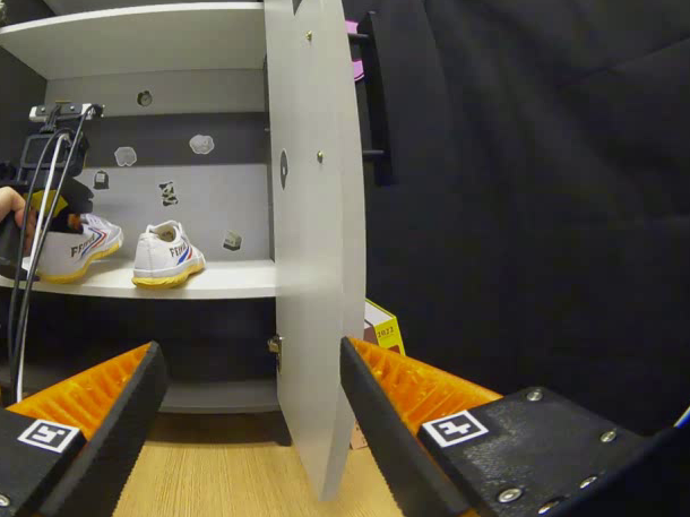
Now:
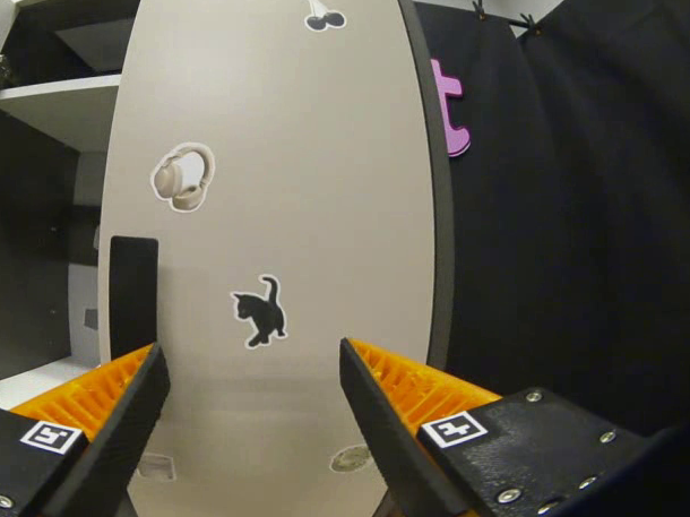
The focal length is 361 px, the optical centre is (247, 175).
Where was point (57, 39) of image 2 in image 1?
out of view
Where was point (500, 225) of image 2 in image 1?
[393, 138]
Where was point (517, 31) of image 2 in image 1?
out of view
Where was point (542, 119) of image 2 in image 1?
[435, 57]
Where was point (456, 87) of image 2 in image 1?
[355, 31]
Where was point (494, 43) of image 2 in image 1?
out of view
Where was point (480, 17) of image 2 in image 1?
out of view
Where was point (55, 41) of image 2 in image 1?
out of view
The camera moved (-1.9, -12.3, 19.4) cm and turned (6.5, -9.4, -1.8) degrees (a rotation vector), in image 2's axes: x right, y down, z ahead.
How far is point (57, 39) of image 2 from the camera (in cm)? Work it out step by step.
Match in image 1: out of view, so can't triangulate
Estimated depth ≈ 50.0 cm
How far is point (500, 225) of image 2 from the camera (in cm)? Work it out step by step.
Match in image 1: (393, 138)
Lens distortion: too large to triangulate
Estimated depth ≈ 65.8 cm
